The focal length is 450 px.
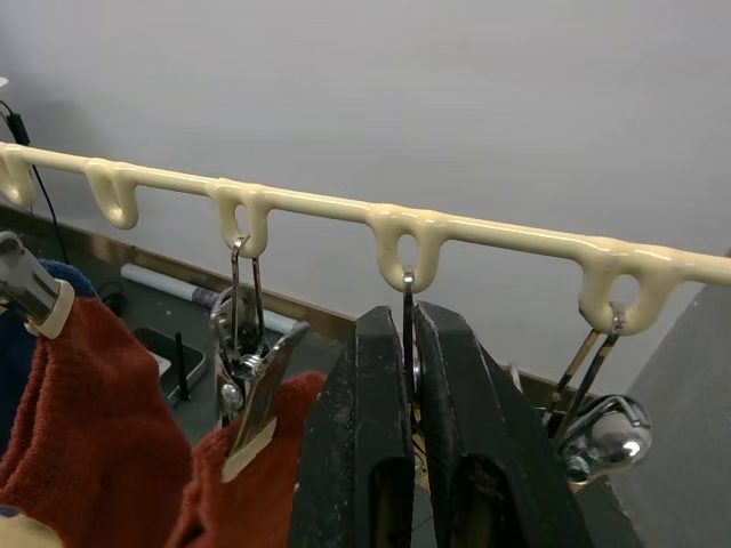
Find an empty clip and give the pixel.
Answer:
(600,424)

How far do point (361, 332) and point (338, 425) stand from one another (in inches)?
0.79

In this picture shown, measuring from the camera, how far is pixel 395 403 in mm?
66

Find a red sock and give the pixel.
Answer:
(274,468)

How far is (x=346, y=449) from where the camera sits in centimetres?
6.2

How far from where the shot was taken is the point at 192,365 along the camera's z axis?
1.00 m

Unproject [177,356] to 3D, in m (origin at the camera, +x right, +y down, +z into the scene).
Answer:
(-0.394, 0.175, 0.932)

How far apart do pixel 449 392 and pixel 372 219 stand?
71mm

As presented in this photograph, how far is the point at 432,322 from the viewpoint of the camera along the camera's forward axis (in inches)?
3.41

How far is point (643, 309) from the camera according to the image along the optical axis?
4.48 inches

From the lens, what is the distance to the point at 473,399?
6.7 cm

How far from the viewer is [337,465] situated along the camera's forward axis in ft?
0.20

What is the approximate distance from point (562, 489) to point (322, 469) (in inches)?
1.26

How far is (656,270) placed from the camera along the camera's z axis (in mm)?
108

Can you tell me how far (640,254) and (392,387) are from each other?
0.252 ft

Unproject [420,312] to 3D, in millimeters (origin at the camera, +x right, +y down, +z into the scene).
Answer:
(11, 8, 93)
